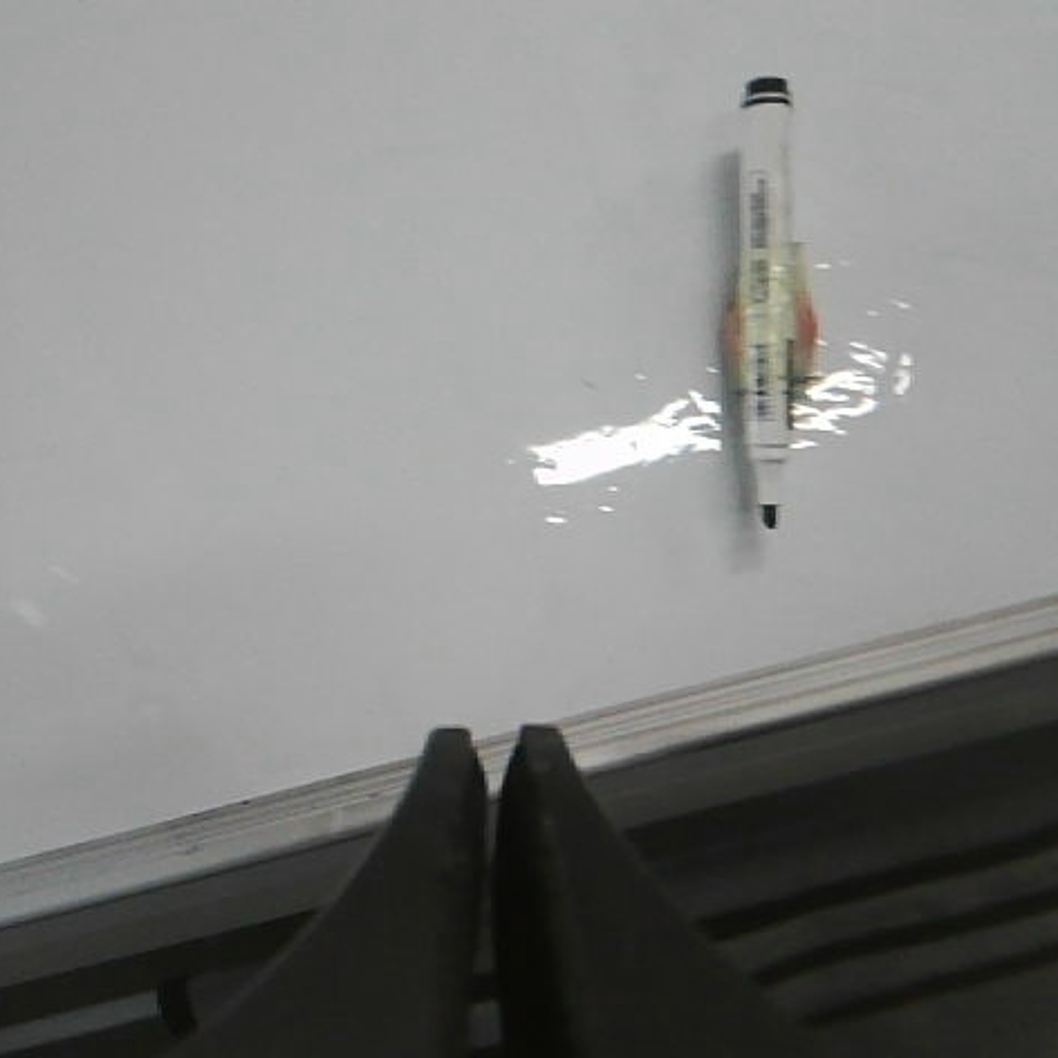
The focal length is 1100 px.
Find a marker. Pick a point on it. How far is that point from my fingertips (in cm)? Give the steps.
Where the fingertips would meet: pixel (488, 807), depth ≈ 11.6 cm
Marker: pixel (772, 314), depth ≈ 34.2 cm
Forward = object depth - fingertip depth = 34.2 - 11.6 = 22.6 cm
Right of the fingertips ≈ 8.7 cm
Down from the fingertips ≈ -8.8 cm
Total distance = sqrt(forward^2 + right^2 + down^2) = sqrt(22.6^2 + 8.7^2 + (-8.8)^2) = 25.8 cm
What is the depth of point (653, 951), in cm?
7.4
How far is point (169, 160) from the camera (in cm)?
36.0
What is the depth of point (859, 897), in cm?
46.3
